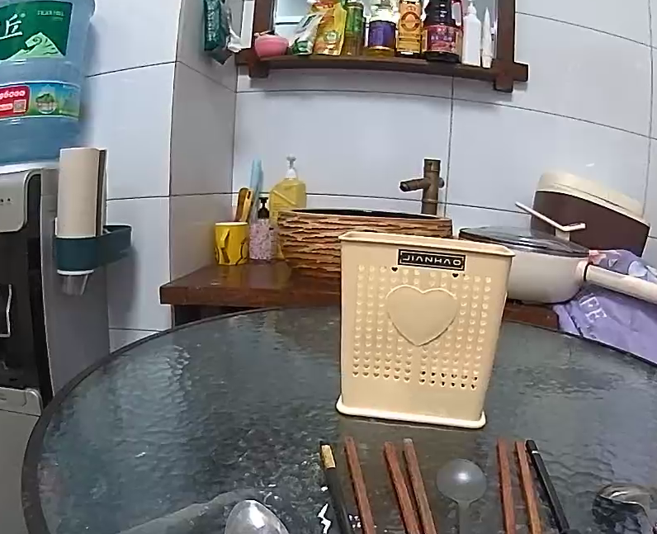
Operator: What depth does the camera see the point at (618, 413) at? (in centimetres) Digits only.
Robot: 45.6
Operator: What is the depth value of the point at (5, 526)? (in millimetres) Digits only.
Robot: 902
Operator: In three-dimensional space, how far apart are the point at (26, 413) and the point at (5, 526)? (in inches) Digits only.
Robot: 14.3
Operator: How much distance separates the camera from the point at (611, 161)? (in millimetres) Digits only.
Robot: 1282
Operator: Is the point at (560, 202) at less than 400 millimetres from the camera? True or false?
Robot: False.
